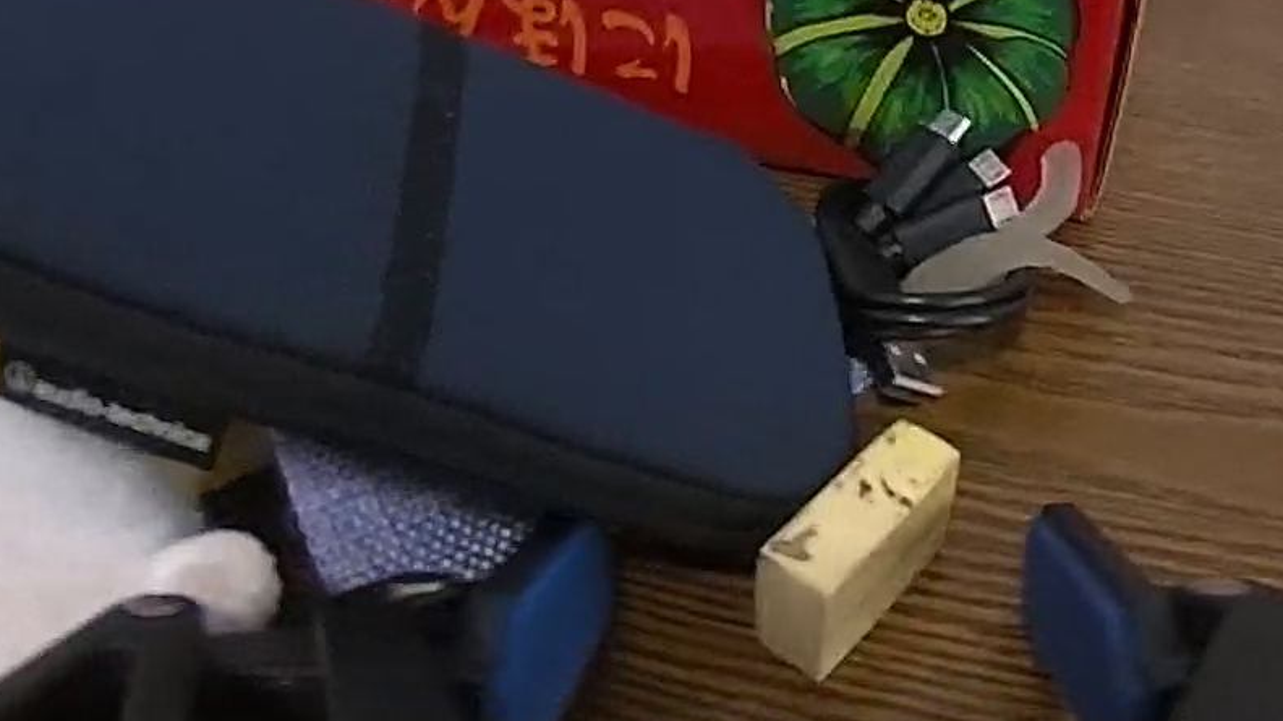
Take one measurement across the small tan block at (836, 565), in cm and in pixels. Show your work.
True size ≈ 3.6 cm
Endpoints: (766, 645), (945, 444)
Apparent size = √((945 - 766)² + (645 - 444)²) = 269 px
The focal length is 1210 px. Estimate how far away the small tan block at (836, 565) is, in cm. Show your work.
Depth = focal length · true size / apparent size = 1210 · 3.6 / 269 = 16.2 cm
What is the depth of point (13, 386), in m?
0.114
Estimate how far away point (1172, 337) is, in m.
0.214
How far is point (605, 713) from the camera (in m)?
0.151
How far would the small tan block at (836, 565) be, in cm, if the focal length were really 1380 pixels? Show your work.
Depth = focal length · true size / apparent size = 1380 · 3.6 / 269 = 18.5 cm
